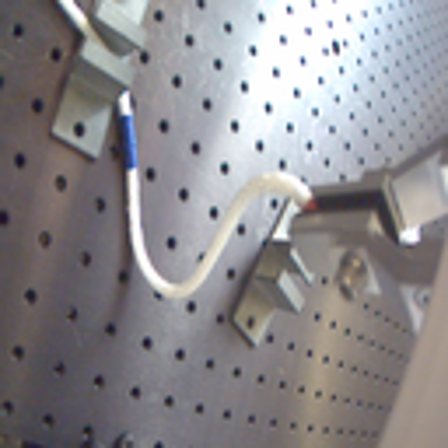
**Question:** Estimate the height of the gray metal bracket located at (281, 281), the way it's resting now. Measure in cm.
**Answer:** 2.9 centimeters

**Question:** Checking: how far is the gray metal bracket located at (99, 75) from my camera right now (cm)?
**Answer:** 17.5 centimeters

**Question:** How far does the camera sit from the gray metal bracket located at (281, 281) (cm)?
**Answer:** 24.2 centimeters

